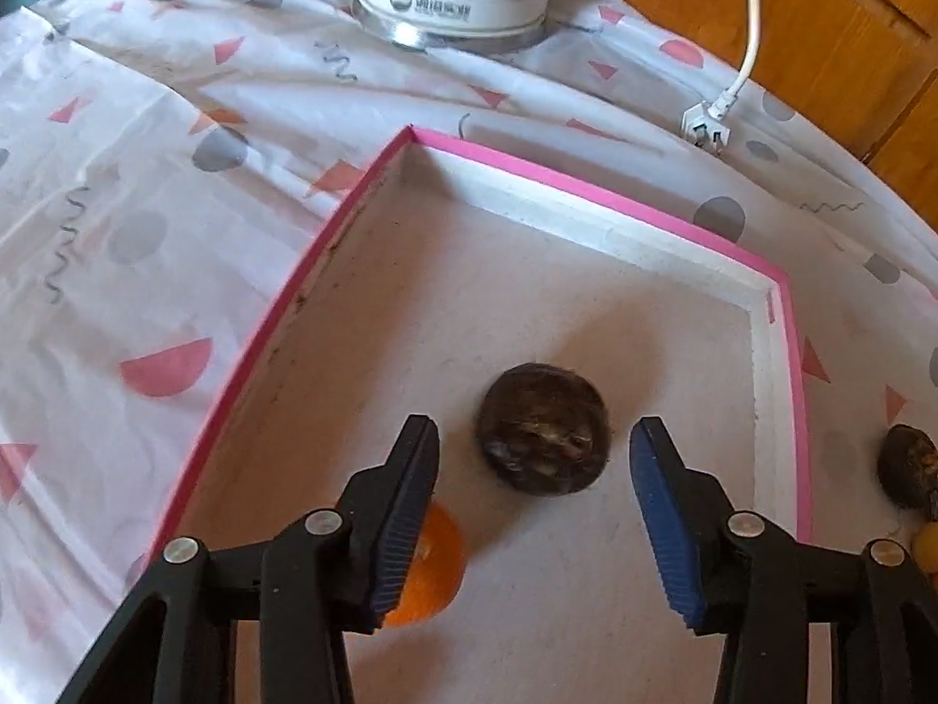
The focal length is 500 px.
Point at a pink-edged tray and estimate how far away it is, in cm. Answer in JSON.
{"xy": [466, 261], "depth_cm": 20.4}
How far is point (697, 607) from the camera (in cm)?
6.0
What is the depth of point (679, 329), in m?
0.214
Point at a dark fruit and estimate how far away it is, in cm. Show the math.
Location: (542, 432)
Edge pixels: (478, 414), (609, 446)
Size in pixels = √((609 - 478)² + (446 - 414)²) = 135 px
Actual size ≈ 4.1 cm
Depth = focal length × actual size / size in pixels = 500 × 4.1 / 135 = 15.2 cm
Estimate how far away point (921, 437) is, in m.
0.206
